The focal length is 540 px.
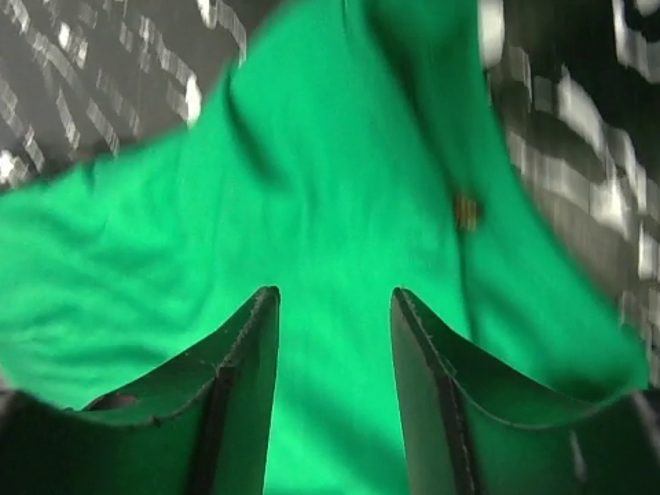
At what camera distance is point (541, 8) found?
14.6 cm

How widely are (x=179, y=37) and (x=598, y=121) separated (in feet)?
0.536

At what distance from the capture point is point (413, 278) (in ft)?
0.674

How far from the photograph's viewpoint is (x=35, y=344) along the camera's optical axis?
19.00 inches

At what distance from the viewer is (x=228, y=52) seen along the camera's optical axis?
211 mm

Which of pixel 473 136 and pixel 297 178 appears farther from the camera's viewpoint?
pixel 297 178

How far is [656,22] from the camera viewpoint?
13.4 cm

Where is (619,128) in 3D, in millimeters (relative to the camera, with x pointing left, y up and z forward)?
(-83, 34, 151)

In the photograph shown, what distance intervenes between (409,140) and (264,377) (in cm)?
8.8

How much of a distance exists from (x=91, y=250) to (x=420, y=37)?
0.262m

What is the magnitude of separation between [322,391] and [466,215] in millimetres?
142

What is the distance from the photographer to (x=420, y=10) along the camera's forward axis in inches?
5.70

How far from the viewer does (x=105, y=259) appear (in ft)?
1.085

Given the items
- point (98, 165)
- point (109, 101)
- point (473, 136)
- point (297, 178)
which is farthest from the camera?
point (98, 165)

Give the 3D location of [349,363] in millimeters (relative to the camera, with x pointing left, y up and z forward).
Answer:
(-10, -55, 260)

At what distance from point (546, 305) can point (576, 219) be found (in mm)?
33

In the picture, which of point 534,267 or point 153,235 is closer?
point 534,267

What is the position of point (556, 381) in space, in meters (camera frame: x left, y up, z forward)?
(-0.083, -0.049, 0.196)

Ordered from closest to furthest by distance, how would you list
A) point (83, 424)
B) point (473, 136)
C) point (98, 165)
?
1. point (83, 424)
2. point (473, 136)
3. point (98, 165)

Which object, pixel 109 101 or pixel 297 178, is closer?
pixel 297 178

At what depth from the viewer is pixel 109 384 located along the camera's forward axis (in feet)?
1.435

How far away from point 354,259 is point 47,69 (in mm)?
194

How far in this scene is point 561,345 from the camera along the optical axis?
0.190m
